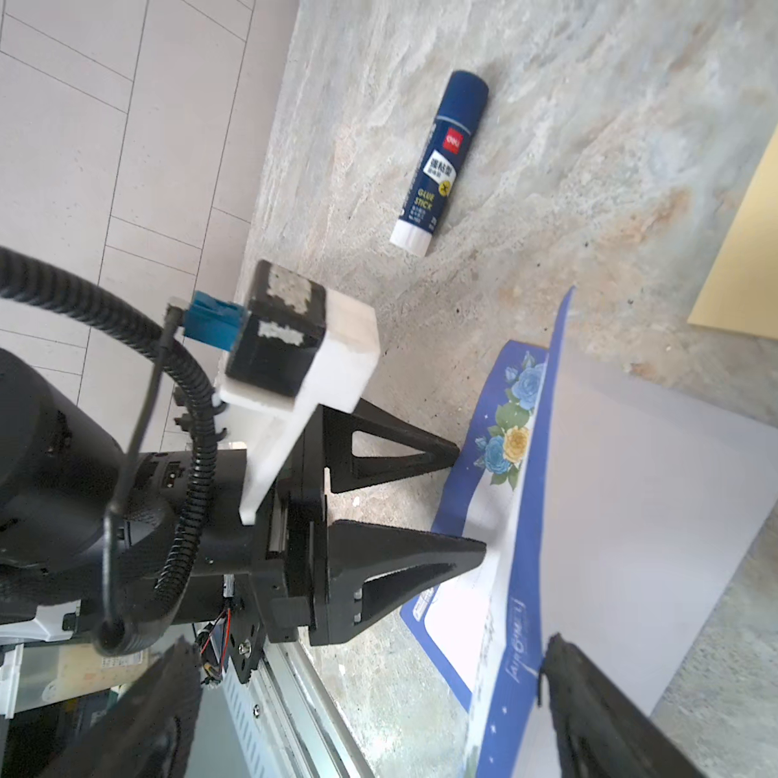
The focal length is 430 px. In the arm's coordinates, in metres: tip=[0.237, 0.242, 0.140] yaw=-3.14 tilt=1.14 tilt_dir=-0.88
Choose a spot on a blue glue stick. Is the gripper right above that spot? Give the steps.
Blue glue stick: pixel (463, 101)
Where the gripper would land: (627, 626)
Error right in the picture ≈ -0.035 m
Error up in the picture ≈ 0.265 m
Picture right, in the arm's axes = (cos(yaw), sin(yaw)) = (cos(-3.14), sin(-3.14)) = (-1.000, -0.002)
Picture up, in the arm's axes = (-sin(yaw), cos(yaw)) = (0.002, -1.000)
Move = error right * picture right + error up * picture up = -0.035 * (-1.000, -0.002) + 0.265 * (0.002, -1.000) = (0.036, -0.265) m
Goal = tip + move = (0.237, 0.242) + (0.036, -0.265) = (0.273, -0.023) m
Length of the move = sqrt(0.036^2 + (-0.265)^2) = 0.267 m
Lined up (within 0.02 m)? 0.267 >= 0.02, so no
